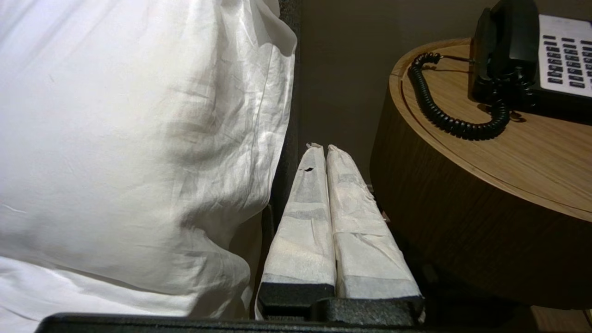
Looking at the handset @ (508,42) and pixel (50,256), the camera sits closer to pixel (50,256).
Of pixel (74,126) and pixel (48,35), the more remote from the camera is pixel (48,35).
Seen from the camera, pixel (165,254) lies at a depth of 22 cm.
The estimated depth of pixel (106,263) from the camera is 21 cm.
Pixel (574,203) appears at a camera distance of 27 cm.
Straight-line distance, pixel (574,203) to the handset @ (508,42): 21 cm.
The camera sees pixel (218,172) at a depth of 28 cm.
